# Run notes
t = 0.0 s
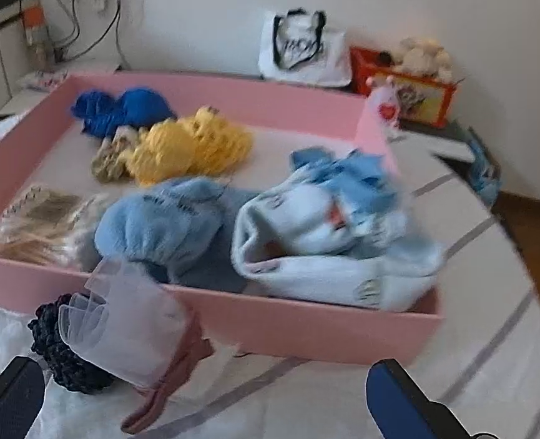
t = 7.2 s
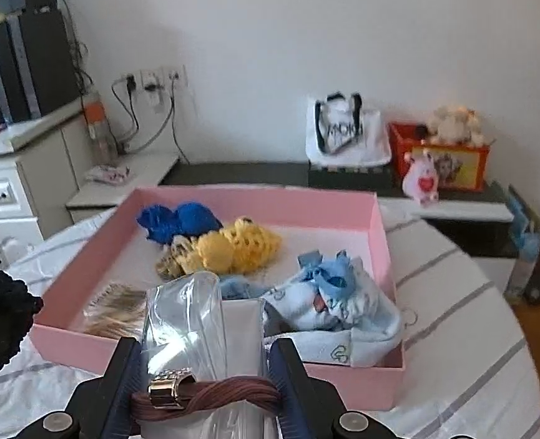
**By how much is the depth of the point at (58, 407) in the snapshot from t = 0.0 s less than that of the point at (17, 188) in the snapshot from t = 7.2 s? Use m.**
0.873 meters

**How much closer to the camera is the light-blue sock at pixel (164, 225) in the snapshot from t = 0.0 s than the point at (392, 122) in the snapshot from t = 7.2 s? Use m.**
1.233 meters

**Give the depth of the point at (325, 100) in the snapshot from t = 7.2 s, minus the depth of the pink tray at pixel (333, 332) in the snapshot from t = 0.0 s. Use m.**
1.216 meters

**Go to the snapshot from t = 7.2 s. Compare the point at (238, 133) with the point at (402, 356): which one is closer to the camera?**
the point at (402, 356)

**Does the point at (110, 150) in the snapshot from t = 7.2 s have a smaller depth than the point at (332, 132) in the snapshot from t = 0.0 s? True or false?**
false

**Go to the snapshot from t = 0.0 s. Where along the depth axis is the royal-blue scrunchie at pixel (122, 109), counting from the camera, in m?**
0.288 meters

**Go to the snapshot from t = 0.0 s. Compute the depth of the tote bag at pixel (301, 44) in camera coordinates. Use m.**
1.150 meters

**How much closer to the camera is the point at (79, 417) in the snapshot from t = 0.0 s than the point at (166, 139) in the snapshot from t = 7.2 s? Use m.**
1.361 meters

